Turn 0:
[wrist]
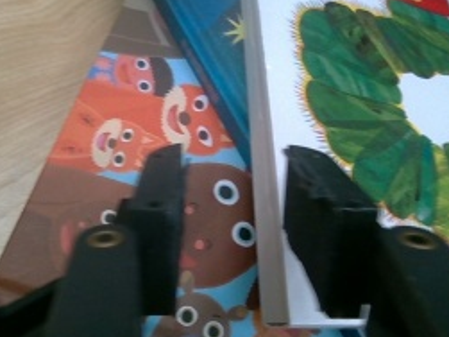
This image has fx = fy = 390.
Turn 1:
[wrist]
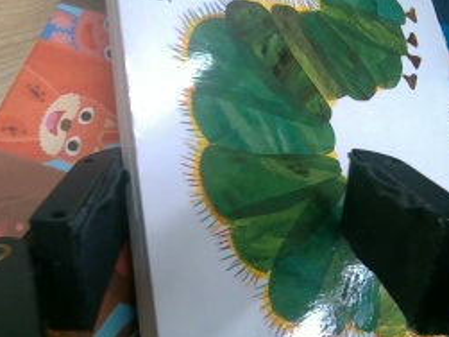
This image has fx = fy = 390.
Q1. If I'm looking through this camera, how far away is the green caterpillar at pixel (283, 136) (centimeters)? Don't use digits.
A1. Ten centimetres

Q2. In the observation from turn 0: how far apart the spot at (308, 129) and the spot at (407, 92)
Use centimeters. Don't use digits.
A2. Seven centimetres

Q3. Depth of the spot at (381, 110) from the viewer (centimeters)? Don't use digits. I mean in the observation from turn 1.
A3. Twelve centimetres

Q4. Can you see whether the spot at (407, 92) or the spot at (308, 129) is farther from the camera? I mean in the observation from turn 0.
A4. The spot at (407, 92)

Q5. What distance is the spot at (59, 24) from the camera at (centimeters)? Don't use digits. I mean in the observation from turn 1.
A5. Eleven centimetres

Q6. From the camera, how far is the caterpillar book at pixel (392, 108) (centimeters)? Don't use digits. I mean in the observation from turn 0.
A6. Fifteen centimetres

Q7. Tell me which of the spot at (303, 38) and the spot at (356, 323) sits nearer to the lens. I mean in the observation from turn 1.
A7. The spot at (356, 323)

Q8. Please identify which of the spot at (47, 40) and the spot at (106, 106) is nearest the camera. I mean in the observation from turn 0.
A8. The spot at (106, 106)

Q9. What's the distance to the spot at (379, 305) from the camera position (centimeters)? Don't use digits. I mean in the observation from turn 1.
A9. Nine centimetres

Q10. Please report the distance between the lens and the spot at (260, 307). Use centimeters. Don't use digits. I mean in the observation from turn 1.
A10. Eight centimetres

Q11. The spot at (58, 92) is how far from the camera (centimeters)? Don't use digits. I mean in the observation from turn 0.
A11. Fifteen centimetres

